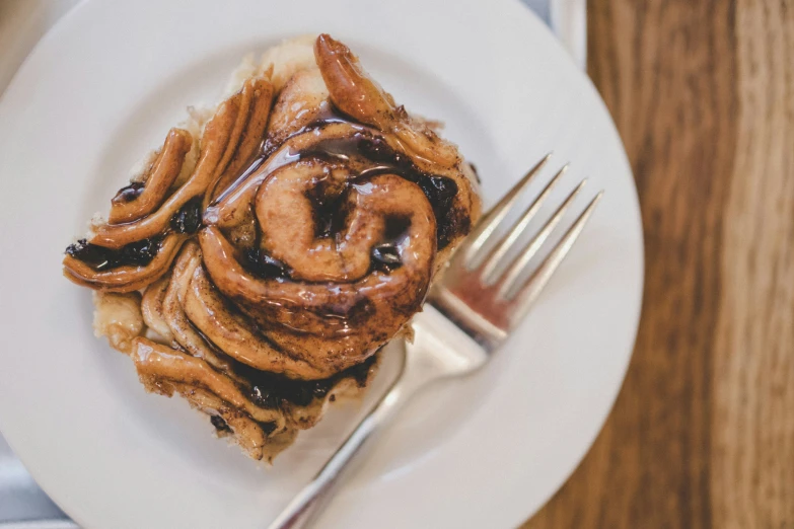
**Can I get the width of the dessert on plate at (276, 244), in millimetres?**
96 millimetres

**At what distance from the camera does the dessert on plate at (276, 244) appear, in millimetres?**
186 millimetres

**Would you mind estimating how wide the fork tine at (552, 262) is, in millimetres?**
4 millimetres

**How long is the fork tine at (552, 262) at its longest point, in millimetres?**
46 millimetres

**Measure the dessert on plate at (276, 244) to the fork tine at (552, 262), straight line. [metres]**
0.084 metres

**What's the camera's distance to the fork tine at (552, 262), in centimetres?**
22.2 centimetres

